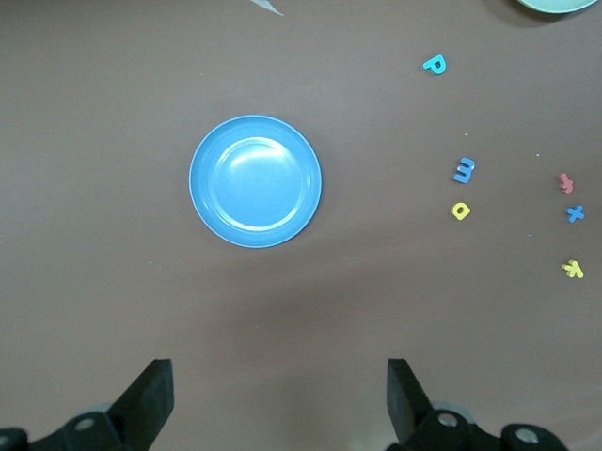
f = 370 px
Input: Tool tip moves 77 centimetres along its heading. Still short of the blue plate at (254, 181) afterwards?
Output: Nope
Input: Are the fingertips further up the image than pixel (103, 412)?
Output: Yep.
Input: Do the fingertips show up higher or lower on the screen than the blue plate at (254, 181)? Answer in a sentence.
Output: In the camera image, the fingertips appear lower than the blue plate at (254, 181).
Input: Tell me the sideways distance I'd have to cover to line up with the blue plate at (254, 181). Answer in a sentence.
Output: To line the gripper up with the blue plate at (254, 181), it needs to move 2.6 inches left.
